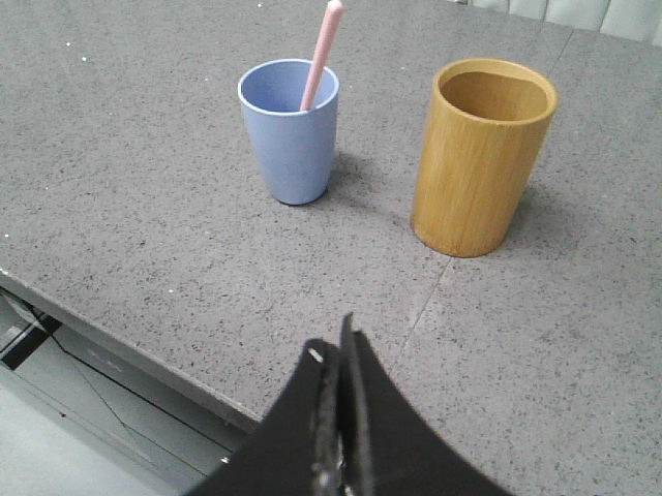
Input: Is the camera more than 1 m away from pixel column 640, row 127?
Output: no
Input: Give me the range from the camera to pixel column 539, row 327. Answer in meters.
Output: about 0.367 m
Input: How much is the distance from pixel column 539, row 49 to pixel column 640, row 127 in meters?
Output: about 0.172 m
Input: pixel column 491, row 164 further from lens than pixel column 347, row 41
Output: no
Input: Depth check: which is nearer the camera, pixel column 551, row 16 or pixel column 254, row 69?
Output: pixel column 254, row 69
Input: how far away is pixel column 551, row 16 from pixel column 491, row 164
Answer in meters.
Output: about 0.458 m
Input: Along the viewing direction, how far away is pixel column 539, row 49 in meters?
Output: about 0.633 m
